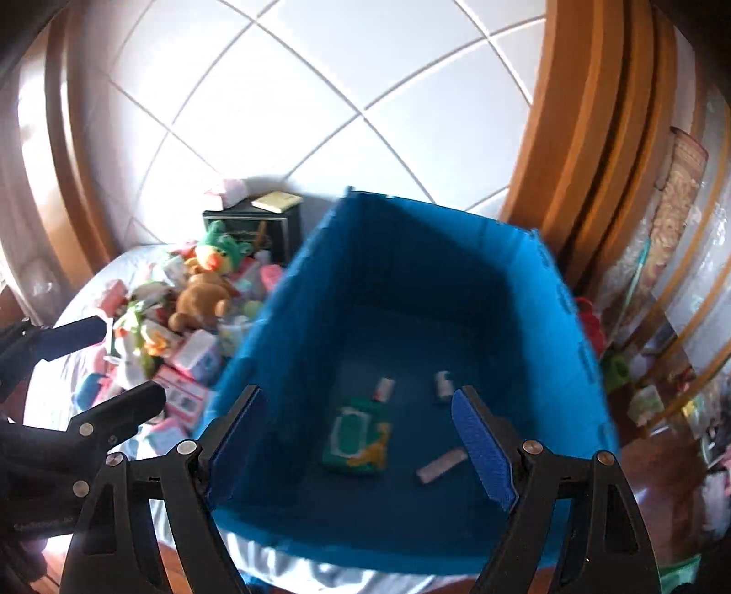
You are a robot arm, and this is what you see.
[INFO] the blue crate at (256, 357) camera range: 23.8 centimeters.
[INFO] pixel (207, 312) z-depth: 49.0 centimeters.
[INFO] further back: the green wipes pack at (359, 435) or the small white bottle at (442, 387): The small white bottle.
[INFO] Euclidean distance the green wipes pack at (359, 435) to the green frog hat at (218, 240): 53.1 centimeters.
[INFO] the green frog hat at (218, 240) range from camera: 60.4 centimeters.
[INFO] Euclidean the small white bottle at (442, 387)–the blue crate at (256, 357): 40.0 centimeters.
